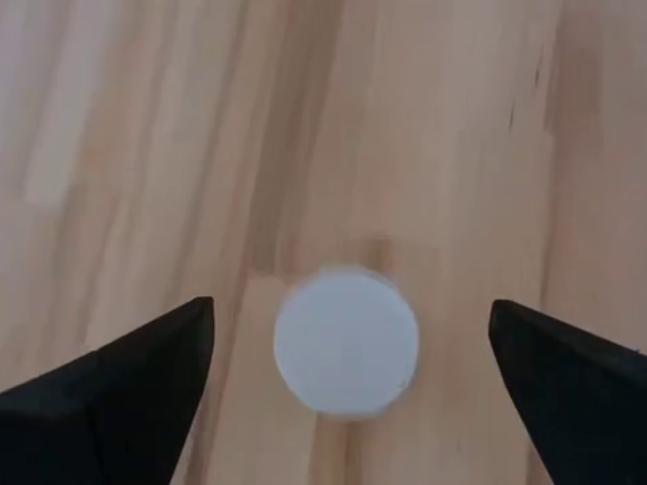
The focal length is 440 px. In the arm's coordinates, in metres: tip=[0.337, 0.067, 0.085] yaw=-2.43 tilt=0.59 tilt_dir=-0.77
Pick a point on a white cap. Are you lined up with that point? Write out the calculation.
White cap: at (348, 328)
Where the gripper would land: (361, 328)
Offset right in the picture ≈ -0.004 m
Offset up in the picture ≈ 0.000 m
Picture right, in the arm's axes = (cos(yaw), sin(yaw)) = (cos(-2.43), sin(-2.43)) = (-0.757, -0.653)
Picture up, in the arm's axes = (-sin(yaw), cos(yaw)) = (0.653, -0.757)
Move = offset right × picture right + offset up × picture up = -0.004 × (-0.757, -0.653) + 0.000 × (0.653, -0.757) = (0.003, 0.003) m
Target = tip + move = (0.337, 0.067) + (0.003, 0.003) = (0.340, 0.070) m
Distance to move = √(0.003² + 0.003²) = 0.004 m
Lined up (within 0.02 m)? 0.004 < 0.02, so yes
